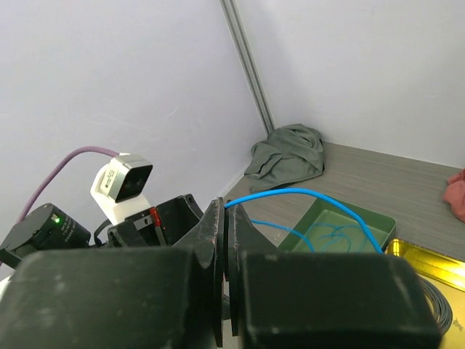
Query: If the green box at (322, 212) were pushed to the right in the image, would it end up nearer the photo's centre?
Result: No
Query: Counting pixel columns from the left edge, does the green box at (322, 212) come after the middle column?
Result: Yes
